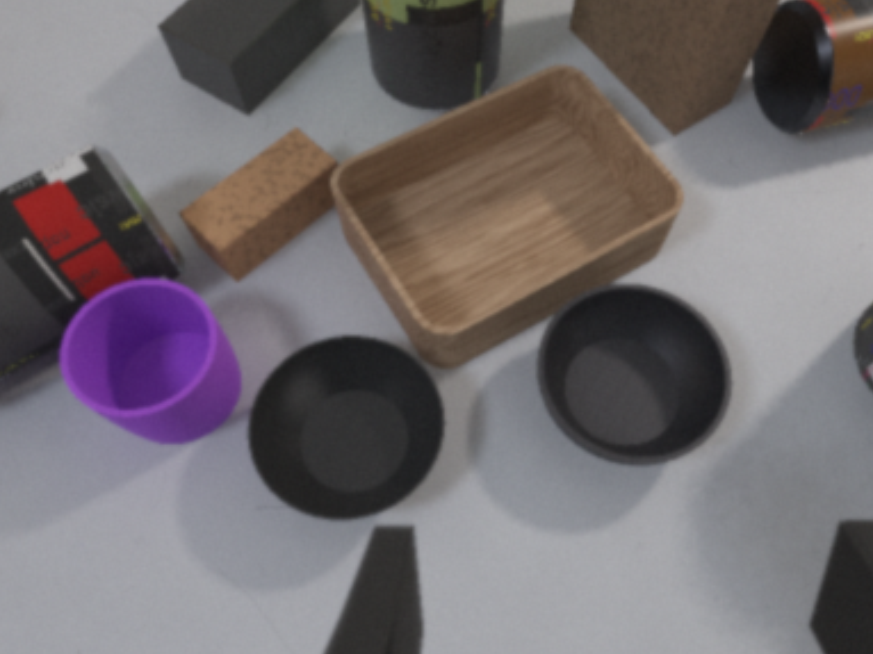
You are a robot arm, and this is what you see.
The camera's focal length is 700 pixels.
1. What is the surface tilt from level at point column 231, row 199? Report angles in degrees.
0
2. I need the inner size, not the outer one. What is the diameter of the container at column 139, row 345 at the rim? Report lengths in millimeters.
56
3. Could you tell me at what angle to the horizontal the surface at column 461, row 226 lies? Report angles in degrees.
0
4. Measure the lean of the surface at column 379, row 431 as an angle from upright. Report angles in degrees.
90
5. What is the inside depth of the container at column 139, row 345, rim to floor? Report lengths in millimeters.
41
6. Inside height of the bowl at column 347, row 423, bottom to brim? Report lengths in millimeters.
23
